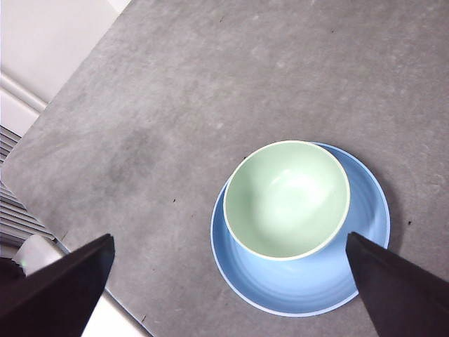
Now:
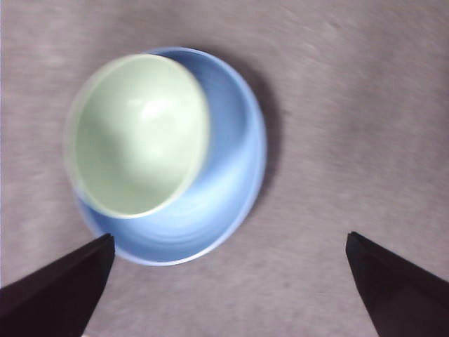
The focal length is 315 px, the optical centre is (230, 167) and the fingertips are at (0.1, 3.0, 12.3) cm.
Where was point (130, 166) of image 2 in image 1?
[259, 218]
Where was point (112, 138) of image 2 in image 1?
[252, 194]
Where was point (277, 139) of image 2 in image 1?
[397, 242]
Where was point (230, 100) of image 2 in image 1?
[360, 195]
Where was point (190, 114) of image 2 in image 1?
[327, 194]
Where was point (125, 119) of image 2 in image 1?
[267, 182]
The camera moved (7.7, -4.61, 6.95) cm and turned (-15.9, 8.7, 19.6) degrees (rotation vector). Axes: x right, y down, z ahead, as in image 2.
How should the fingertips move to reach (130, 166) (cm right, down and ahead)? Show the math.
In image 1: (259, 218)
Lens distortion: small
Without the rotation = (259, 218) rotated by (15.9, -8.7, -19.6) degrees = (212, 127)
Disparity in x = 212 - 130 = 82 px
Pixels from centre = 212 - 230 = -18 px
Depth = (focal length * move right - pixels from centre * move ahead) / disparity = (315 * 7.7 - (-18) * 6.95) / 82 = (2425.5 - (-125.1)) / 82 = 2550.6 / 82 = 31.1 cm
Right of the camera = (x - centre x) * depth / focal length = (130 - 230) * 31.1 / 315 = -9.9 cm
Down from the camera = (y - centre y) * depth / focal length = (166 - 167) * 31.1 / 315 = -0.1 cm
Offset = (right, down, depth) - fingertips = (-9.9, -0.1, 31.1) - (0.1, 3.0, 12.3) = (-10.0, -3.1, 18.8) cm
Would the fingertips close on that exact spot? no
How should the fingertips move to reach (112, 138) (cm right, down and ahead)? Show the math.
In image 1: (252, 194)
Lens distortion: small
Without the rotation = (252, 194) rotated by (15.9, -8.7, -19.6) degrees = (197, 106)
Disparity in x = 197 - 112 = 85 px
Pixels from centre = 197 - 230 = -33 px
Depth = (focal length * move right - pixels from centre * move ahead) / disparity = (315 * 7.7 - (-33) * 6.95) / 85 = (2425.5 - (-229.35)) / 85 = 2654.85 / 85 = 31.2 cm
Right of the camera = (x - centre x) * depth / focal length = (112 - 230) * 31.2 / 315 = -11.7 cm
Down from the camera = (y - centre y) * depth / focal length = (138 - 167) * 31.2 / 315 = -2.9 cm
Offset = (right, down, depth) - fingertips = (-11.7, -2.9, 31.2) - (0.1, 3.0, 12.3) = (-11.8, -5.9, 18.9) cm
Would the fingertips close on that exact spot? no
